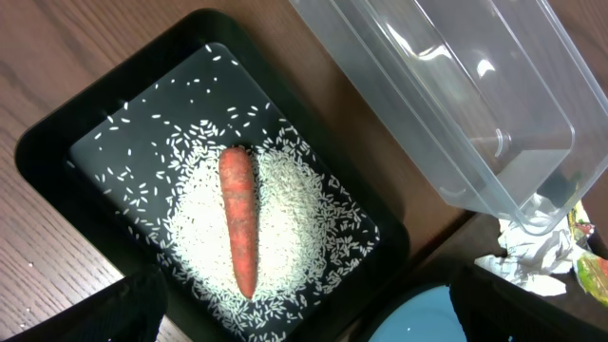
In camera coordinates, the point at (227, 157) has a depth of 25.8 cm.
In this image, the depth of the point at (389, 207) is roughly 28.7 cm.
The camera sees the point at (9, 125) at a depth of 24.1 cm.
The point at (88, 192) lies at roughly 25.1 cm from the camera.
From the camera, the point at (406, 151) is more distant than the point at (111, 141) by 6.0 cm.
